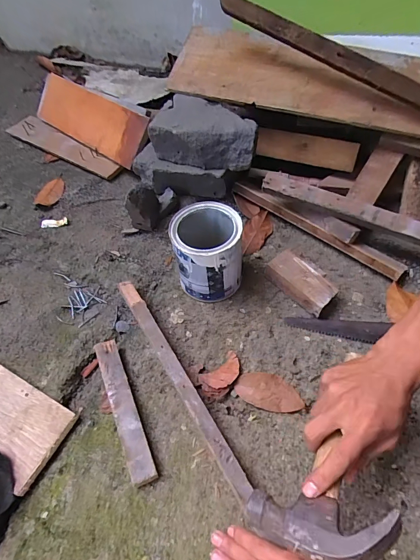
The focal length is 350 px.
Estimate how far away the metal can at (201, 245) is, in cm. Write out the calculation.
Edges: (206, 201), (206, 303)
Actual span ≈ 16.7 cm
Apparent span = 303 - 201 = 102 px
Depth = focal length * actual span / apparent span = 350 * 16.7 / 102 = 57.3 cm
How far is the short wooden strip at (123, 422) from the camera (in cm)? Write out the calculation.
Edges: (102, 341), (146, 483)
Actual span ≈ 21.0 cm
Apparent span = sqrt((146 - 102)^2 + (483 - 341)^2) = 149 px
Depth = focal length * actual span / apparent span = 350 * 21.0 / 149 = 49.3 cm
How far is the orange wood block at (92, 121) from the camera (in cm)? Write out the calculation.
Edges: (41, 97), (143, 145)
Actual span ≈ 26.2 cm
Apparent span = sqrt((143 - 41)^2 + (145 - 97)^2) = 113 px
Depth = focal length * actual span / apparent span = 350 * 26.2 / 113 = 81.2 cm
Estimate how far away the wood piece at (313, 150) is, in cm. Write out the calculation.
Edges: (257, 140), (357, 158)
Actual span ≈ 20.5 cm
Apparent span = sqrt((357 - 257)^2 + (158 - 140)^2) = 102 px
Depth = focal length * actual span / apparent span = 350 * 20.5 / 102 = 70.3 cm
